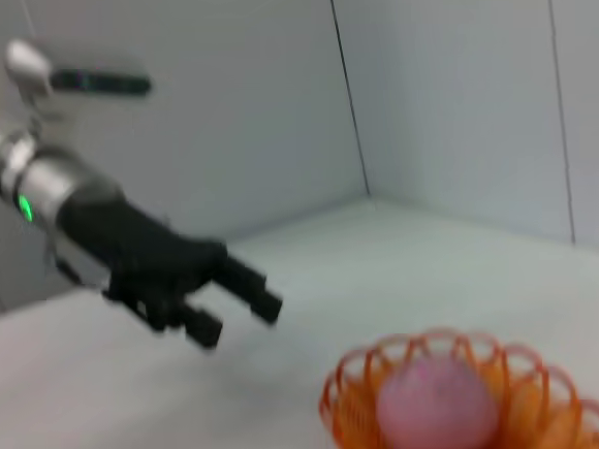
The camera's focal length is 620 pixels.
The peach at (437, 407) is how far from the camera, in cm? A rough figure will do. 33 centimetres.
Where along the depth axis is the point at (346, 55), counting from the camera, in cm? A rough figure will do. 92 centimetres.
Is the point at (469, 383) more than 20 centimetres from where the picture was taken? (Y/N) Y.
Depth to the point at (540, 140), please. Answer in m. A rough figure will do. 0.62 metres.
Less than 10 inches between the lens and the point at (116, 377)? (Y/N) N.
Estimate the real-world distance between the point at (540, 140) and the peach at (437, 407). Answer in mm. 380 millimetres.
